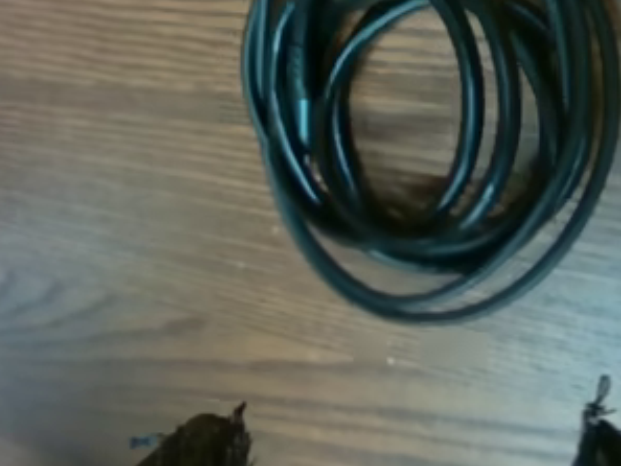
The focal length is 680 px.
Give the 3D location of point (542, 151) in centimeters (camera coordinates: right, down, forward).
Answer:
(5.7, -2.0, 16.0)

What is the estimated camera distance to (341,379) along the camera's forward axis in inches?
9.79

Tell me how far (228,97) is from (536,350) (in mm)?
125

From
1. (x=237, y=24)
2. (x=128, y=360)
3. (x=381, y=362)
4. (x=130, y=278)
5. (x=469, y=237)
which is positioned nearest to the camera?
(x=469, y=237)

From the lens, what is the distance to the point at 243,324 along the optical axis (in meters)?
0.27

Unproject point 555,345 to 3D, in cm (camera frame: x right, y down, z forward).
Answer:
(7.3, 3.4, 19.5)

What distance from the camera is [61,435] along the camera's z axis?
376 millimetres

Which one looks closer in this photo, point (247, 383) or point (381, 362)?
point (381, 362)

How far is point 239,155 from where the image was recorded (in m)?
0.23

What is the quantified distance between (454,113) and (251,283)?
106 millimetres

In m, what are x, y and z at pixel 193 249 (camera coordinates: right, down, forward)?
(-0.042, 0.006, 0.262)

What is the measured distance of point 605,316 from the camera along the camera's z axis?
0.596 feet

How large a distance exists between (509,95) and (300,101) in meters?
0.06

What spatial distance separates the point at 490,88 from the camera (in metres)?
0.17

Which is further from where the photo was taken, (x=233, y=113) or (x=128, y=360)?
(x=128, y=360)

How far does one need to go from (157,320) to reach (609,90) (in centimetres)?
20.5

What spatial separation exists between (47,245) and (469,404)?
193 mm

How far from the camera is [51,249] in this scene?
1.019 ft

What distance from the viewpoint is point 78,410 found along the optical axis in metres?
0.36

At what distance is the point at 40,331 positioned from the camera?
0.34m

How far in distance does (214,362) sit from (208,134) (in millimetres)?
98

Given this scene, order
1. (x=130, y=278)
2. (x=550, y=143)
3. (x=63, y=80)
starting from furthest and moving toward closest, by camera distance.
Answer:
1. (x=130, y=278)
2. (x=63, y=80)
3. (x=550, y=143)
